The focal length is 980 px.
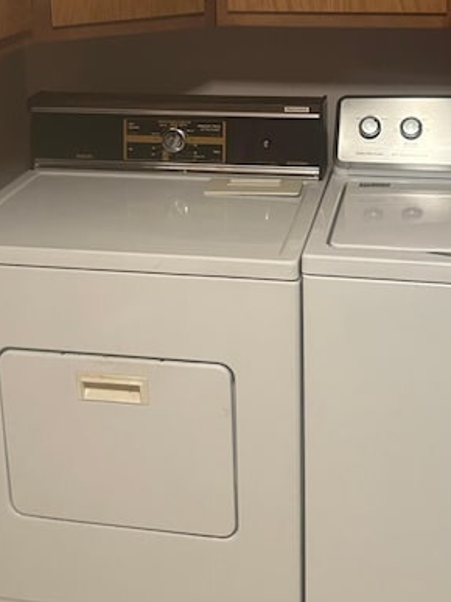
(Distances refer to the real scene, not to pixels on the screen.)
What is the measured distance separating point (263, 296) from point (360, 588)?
0.60 meters

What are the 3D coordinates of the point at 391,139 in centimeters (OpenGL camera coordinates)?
(37, 36, -214)

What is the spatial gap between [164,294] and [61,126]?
662mm

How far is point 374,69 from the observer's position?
2325 millimetres

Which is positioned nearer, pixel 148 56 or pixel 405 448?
pixel 405 448

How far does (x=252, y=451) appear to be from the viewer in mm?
1867

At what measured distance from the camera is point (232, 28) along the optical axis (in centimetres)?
237

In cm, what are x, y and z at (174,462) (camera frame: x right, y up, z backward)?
(-10, -30, -191)

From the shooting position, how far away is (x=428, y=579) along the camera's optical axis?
188cm

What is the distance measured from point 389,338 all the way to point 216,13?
82 centimetres

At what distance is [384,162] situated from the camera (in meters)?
2.13

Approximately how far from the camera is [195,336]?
1.79 meters

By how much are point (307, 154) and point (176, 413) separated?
25.9 inches

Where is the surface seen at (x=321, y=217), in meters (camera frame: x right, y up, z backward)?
(0.19, 0.16, -1.91)

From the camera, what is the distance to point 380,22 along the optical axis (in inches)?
77.9

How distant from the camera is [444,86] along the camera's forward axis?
2.30 metres

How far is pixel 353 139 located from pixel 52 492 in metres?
0.97

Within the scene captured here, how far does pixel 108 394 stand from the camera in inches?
74.2

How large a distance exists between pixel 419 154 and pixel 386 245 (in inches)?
18.5

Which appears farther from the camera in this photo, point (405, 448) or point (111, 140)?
point (111, 140)
